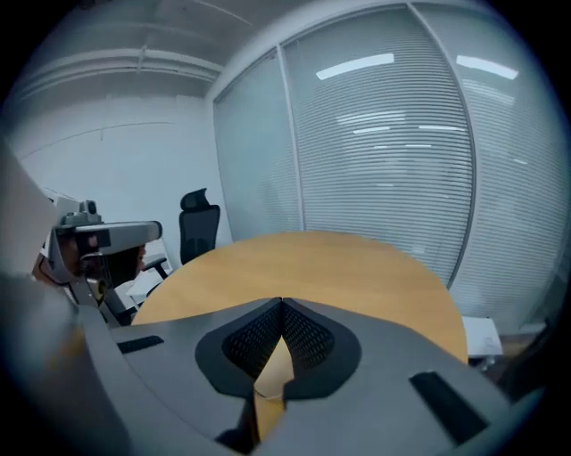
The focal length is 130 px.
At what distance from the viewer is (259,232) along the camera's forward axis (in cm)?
122.3

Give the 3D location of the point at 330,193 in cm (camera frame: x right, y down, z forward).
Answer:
(26.4, -20.3, 76.1)

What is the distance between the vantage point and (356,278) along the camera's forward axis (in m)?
0.362

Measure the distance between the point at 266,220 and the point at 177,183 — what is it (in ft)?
3.282

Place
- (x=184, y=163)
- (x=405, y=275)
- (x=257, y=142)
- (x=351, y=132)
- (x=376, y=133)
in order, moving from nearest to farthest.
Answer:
1. (x=405, y=275)
2. (x=376, y=133)
3. (x=351, y=132)
4. (x=257, y=142)
5. (x=184, y=163)

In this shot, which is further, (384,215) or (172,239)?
(172,239)

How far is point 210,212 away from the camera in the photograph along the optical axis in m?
0.913

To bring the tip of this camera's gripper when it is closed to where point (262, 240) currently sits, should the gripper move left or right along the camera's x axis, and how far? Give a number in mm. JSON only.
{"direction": "left", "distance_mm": 137}

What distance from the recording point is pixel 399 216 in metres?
0.569

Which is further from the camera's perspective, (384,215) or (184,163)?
(184,163)

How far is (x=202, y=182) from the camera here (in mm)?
1273

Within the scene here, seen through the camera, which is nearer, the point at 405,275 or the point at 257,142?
the point at 405,275

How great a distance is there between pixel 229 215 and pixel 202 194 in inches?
20.68

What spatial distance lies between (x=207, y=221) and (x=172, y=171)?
757 millimetres

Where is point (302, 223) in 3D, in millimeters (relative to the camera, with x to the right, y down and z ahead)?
(120, -28, 937)

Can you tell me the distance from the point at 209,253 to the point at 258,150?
824 mm

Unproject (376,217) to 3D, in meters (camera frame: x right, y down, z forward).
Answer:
(0.489, -0.055, 0.643)

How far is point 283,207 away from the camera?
99.4cm

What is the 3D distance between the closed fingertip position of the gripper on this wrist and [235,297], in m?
0.304

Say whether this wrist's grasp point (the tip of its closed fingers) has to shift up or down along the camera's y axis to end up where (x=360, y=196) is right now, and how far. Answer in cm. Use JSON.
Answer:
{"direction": "up", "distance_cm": 22.4}

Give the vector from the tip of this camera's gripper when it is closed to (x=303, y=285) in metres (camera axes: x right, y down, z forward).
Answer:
(0.059, 0.115, 0.267)

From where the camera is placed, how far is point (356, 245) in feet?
1.914

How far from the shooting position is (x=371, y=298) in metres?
0.273

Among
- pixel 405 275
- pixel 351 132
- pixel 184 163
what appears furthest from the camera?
pixel 184 163

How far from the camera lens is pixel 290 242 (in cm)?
73.9

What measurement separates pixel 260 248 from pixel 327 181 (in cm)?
54.2

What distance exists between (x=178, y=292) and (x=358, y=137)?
1021mm
